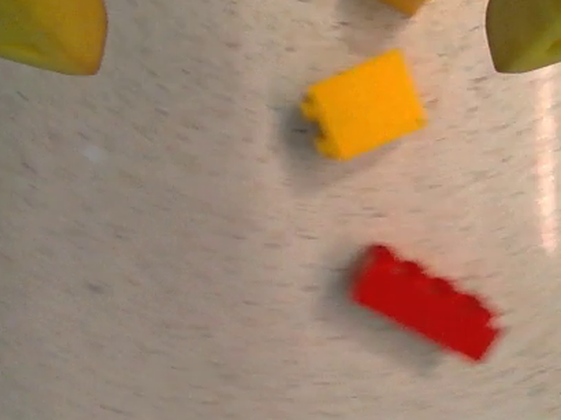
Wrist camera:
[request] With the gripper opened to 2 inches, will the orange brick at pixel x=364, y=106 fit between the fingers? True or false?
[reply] True
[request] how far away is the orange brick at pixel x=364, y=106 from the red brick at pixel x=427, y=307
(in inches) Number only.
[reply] 3
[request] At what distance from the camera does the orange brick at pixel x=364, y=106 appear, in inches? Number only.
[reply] 8
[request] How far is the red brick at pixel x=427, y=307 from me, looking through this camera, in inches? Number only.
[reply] 9
